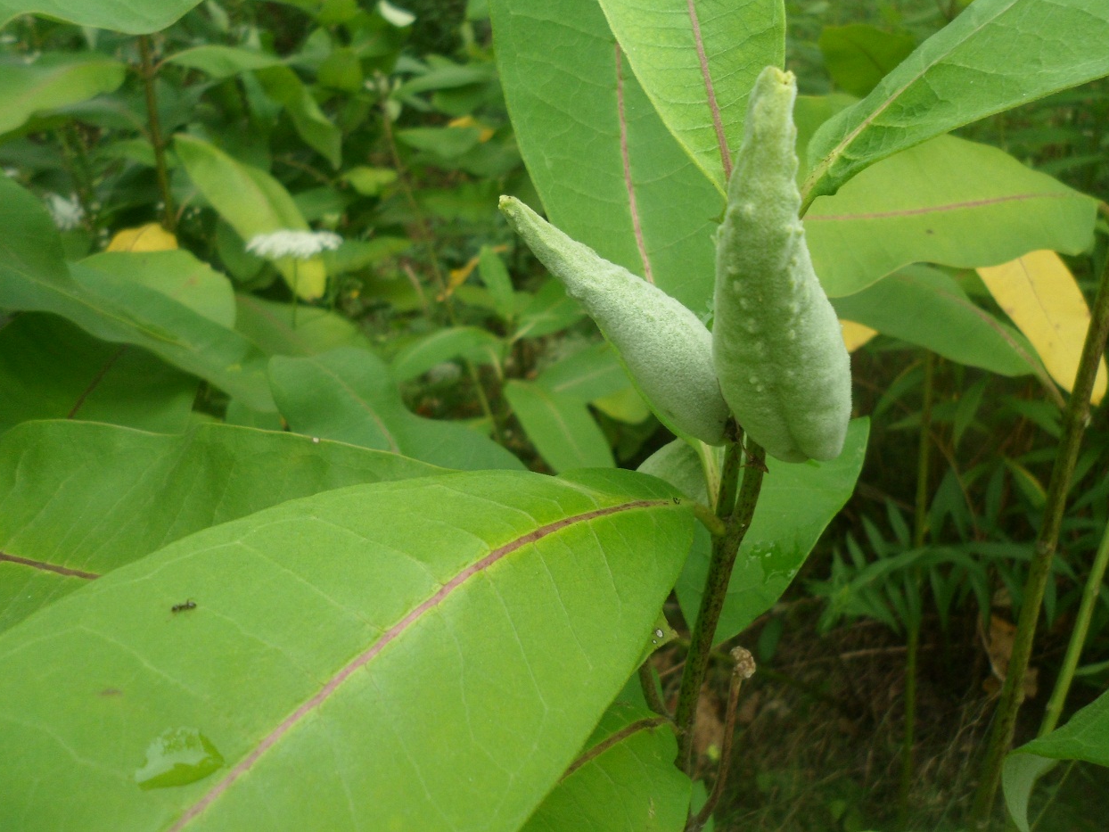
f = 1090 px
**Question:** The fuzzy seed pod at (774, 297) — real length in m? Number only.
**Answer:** 0.086

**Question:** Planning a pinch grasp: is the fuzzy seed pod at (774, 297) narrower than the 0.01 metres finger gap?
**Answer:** nope

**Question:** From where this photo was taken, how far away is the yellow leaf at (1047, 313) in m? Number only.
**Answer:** 0.474

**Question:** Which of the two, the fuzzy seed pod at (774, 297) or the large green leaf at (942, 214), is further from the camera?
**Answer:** large green leaf

